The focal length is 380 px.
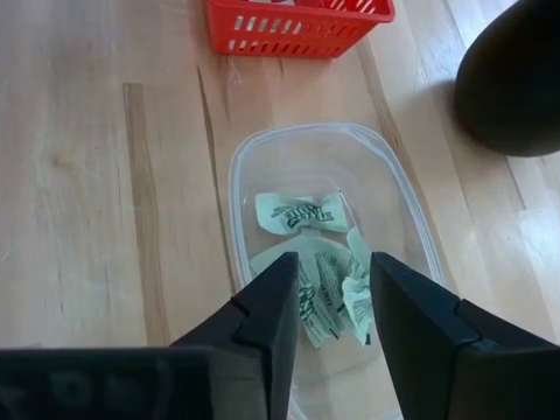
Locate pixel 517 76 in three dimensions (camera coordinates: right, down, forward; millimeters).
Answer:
(145, -81, 220)

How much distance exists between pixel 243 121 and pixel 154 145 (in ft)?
0.178

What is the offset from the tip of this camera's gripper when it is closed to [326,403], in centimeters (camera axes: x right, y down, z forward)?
(0.6, 8.4, 9.2)

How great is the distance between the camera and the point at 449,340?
60 mm

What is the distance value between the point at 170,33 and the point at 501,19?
0.213 metres

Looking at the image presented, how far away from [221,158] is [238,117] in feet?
0.099

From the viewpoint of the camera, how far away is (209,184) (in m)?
0.221

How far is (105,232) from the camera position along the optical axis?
0.199m

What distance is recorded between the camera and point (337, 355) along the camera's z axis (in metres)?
0.208

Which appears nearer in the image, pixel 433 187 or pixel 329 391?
pixel 329 391

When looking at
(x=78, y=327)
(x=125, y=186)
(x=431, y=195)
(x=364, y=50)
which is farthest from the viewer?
(x=364, y=50)

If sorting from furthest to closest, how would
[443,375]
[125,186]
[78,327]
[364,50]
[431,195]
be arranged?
[364,50]
[431,195]
[125,186]
[78,327]
[443,375]

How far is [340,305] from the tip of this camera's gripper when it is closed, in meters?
0.100

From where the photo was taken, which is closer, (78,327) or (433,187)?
(78,327)

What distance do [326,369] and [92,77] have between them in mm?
207

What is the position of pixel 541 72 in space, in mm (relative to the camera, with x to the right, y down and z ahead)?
(152, -79, 208)

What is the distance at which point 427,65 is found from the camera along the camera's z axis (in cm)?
29.5

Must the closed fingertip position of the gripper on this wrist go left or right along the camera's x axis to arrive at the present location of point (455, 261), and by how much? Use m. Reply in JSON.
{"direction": "right", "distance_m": 0.100}

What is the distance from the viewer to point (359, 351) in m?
0.212

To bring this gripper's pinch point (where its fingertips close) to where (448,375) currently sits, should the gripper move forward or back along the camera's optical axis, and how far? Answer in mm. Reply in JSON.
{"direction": "back", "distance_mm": 47}

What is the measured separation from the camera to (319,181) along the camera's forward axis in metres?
0.239

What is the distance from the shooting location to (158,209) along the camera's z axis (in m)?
0.209

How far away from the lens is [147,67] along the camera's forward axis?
0.231 m

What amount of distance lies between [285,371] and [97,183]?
0.540 feet

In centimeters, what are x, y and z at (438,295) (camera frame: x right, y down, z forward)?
(3.2, 1.7, 7.5)

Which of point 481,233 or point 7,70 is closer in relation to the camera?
point 7,70

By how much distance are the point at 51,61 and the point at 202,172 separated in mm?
101
